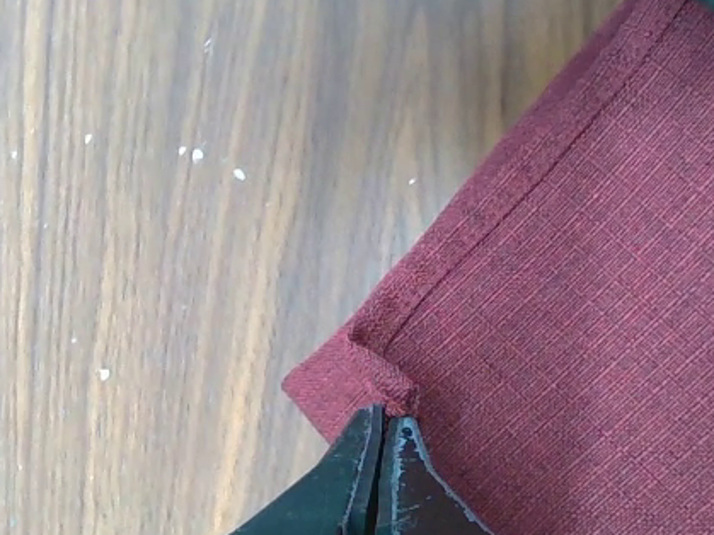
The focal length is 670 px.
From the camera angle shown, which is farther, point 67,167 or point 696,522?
point 67,167

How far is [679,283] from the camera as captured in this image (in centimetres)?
14.9

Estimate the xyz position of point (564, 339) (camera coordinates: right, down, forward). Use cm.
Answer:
(5.1, 1.8, 16.0)

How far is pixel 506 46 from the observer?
7.36 inches

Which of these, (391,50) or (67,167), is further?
(67,167)

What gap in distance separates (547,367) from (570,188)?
4.5 centimetres

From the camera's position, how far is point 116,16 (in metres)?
0.26

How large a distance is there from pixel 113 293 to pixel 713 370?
0.19m

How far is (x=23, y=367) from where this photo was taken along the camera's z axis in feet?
0.84

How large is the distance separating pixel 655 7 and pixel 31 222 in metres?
0.23

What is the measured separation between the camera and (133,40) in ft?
0.83

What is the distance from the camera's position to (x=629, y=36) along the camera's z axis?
0.16 metres

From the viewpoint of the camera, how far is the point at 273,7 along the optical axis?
8.89 inches

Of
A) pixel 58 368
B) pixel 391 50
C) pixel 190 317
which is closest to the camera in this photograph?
pixel 391 50

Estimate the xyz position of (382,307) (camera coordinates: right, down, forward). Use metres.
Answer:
(0.007, 0.011, 0.184)

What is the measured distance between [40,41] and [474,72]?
0.18 metres

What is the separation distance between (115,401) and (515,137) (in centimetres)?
16.0

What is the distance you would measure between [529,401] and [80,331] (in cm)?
16.5

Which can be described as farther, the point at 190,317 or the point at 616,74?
the point at 190,317

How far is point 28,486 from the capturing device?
24.8 centimetres

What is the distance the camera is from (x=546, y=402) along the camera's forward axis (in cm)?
15.9

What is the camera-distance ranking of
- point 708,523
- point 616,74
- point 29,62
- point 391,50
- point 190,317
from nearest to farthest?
point 708,523, point 616,74, point 391,50, point 190,317, point 29,62

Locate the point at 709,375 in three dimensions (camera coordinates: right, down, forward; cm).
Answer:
(8.0, 2.4, 14.2)
